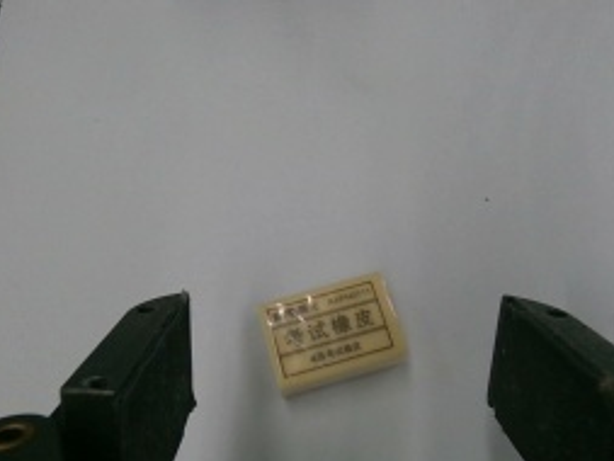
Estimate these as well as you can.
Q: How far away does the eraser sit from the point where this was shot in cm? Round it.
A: 13
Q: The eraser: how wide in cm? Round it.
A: 3
